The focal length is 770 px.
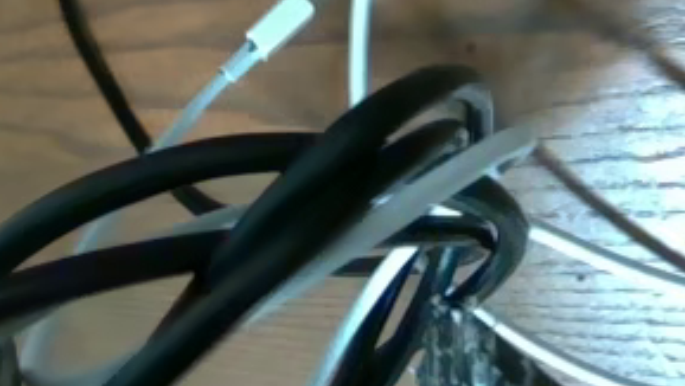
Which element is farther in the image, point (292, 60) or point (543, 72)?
point (292, 60)

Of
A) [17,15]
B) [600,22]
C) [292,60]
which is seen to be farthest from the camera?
[17,15]

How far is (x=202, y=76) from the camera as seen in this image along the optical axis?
199mm

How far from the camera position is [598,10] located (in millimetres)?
139

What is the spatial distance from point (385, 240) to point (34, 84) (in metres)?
0.175

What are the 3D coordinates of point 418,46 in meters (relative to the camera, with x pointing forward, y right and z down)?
(0.161, 0.015, -0.030)

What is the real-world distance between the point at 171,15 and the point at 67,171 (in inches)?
3.53

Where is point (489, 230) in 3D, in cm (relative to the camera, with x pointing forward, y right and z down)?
(14.1, 2.4, 0.6)

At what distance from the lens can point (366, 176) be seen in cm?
10.6

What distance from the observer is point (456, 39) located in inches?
6.13

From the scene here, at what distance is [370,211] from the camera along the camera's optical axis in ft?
0.350

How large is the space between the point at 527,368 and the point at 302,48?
11.0 cm

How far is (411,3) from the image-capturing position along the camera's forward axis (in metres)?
0.157

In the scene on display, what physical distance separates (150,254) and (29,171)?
200mm

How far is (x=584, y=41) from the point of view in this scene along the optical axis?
0.471 feet

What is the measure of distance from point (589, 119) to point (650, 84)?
0.042 ft

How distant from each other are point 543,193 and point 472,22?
37 mm

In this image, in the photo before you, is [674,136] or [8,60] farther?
[8,60]

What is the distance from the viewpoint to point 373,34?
0.165 meters

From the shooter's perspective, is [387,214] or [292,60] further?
[292,60]

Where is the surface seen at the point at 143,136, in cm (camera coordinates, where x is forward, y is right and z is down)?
(22.2, -5.9, -1.7)

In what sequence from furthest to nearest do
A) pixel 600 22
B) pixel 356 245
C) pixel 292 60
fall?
pixel 292 60, pixel 600 22, pixel 356 245

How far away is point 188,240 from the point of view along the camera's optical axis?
3.85 inches
